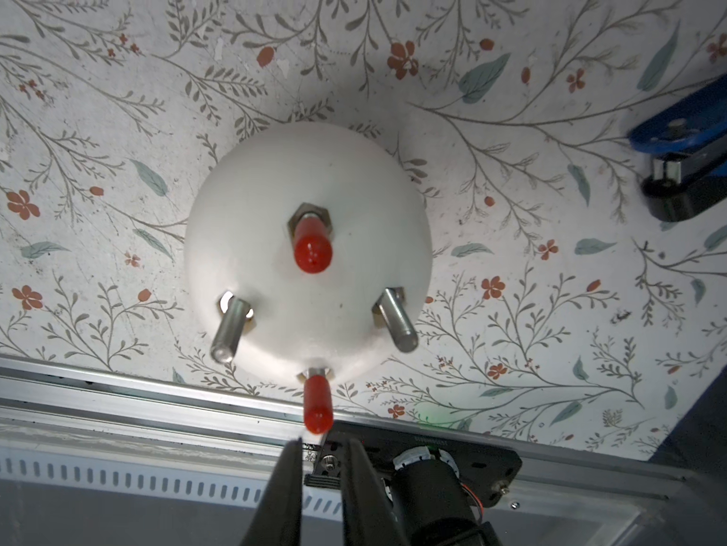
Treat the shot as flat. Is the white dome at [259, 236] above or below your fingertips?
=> The white dome at [259, 236] appears above the fingertips in the shot.
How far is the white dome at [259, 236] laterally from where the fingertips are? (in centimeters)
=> 2.3 cm to the left to line up with the white dome at [259, 236].
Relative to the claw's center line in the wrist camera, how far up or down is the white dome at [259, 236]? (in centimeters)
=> Around 5.2 cm up, I think.
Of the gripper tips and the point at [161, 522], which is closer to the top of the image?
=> The gripper tips are closer to the top edge than the point at [161, 522].
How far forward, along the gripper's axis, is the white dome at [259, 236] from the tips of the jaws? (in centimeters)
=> 3.9 cm in the pointing direction.
